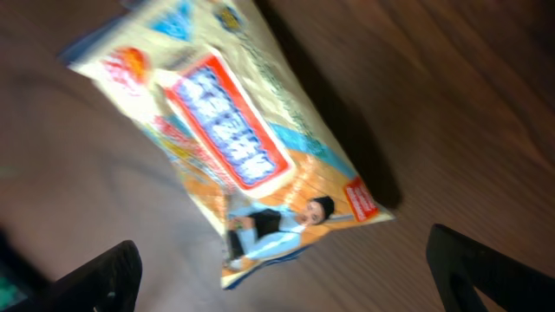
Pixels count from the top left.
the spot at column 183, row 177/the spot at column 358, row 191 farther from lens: The spot at column 183, row 177
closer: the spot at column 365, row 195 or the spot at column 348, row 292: The spot at column 365, row 195
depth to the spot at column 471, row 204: 19.4cm
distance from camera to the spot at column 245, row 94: 17.1cm
